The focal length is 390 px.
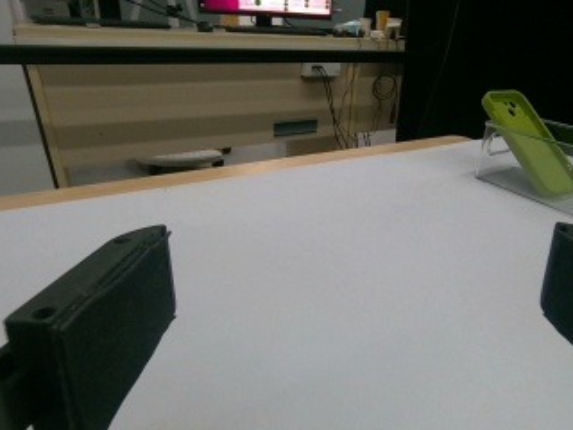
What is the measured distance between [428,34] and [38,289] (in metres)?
1.400

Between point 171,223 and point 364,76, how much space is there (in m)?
1.518

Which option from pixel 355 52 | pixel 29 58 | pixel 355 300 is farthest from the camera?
pixel 355 52

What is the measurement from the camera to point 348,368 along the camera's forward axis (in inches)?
8.29

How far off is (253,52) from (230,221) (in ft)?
2.961

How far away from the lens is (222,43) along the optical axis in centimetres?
135.0

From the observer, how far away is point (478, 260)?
0.309 metres

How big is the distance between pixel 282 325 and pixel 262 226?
0.431 ft

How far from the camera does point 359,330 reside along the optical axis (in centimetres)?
23.6

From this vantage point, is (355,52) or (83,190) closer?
(83,190)

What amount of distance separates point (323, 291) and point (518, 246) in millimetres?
193

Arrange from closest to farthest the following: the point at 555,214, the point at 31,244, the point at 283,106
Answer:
the point at 31,244 → the point at 555,214 → the point at 283,106

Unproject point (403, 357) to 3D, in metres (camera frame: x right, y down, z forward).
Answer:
(0.067, 0.081, 0.216)

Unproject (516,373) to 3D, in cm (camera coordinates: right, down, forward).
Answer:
(12.8, 8.8, 20.5)

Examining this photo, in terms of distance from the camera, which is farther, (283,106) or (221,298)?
(283,106)

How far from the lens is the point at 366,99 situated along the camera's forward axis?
1731 mm

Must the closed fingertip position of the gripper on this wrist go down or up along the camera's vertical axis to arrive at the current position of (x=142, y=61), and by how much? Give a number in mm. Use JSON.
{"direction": "up", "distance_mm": 399}

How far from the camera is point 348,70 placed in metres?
1.633

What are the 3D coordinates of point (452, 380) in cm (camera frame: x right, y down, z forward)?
(8.9, 8.9, 20.2)

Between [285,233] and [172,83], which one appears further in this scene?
[172,83]

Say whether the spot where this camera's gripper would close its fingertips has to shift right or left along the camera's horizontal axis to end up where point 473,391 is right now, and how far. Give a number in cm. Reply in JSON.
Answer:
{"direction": "right", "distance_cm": 7.9}

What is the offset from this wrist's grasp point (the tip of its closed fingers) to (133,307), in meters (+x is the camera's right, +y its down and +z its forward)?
(-0.047, 0.011, -0.037)

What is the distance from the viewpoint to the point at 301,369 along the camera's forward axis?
20.9 cm

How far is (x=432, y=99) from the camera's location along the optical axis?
134.8 cm

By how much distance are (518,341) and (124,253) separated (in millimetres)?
241

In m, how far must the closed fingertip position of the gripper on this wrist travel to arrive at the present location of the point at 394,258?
0.214

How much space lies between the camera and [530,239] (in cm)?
34.4
